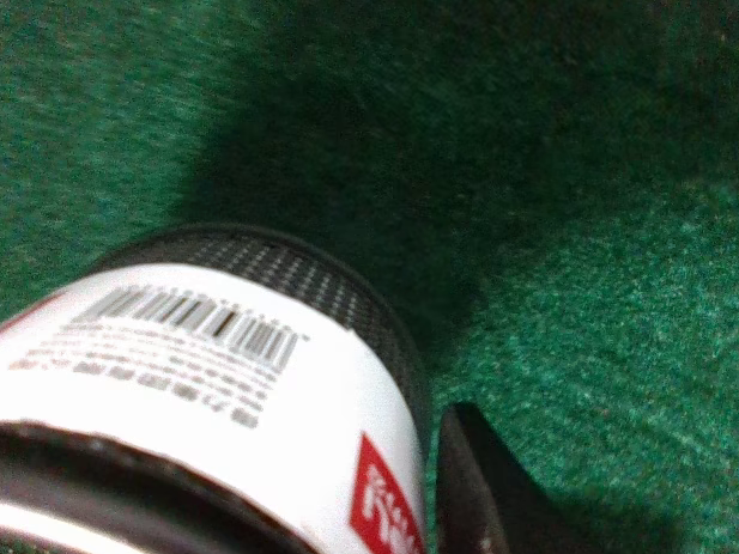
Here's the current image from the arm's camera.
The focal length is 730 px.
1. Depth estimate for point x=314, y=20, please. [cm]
Its depth is about 16.9 centimetres.
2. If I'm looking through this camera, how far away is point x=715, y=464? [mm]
187 millimetres from the camera.
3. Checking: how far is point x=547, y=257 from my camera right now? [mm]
Its depth is about 177 millimetres.
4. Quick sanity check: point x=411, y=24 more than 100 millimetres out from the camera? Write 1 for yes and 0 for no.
1
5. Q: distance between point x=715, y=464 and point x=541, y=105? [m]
approx 0.102 metres
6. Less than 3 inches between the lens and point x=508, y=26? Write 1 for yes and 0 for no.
0
